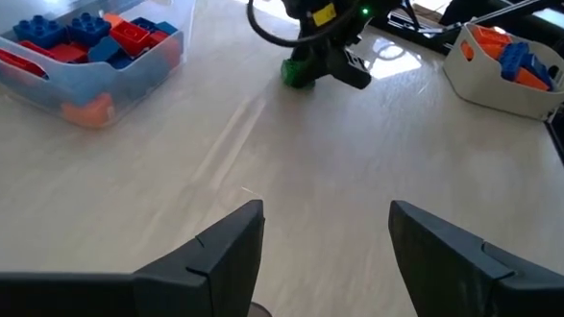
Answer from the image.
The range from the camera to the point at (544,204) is 40.6cm.
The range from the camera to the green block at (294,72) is 43.5cm.
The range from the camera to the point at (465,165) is 42.1cm.
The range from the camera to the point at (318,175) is 34.9cm.
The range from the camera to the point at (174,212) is 28.2cm.
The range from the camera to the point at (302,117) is 40.8cm.
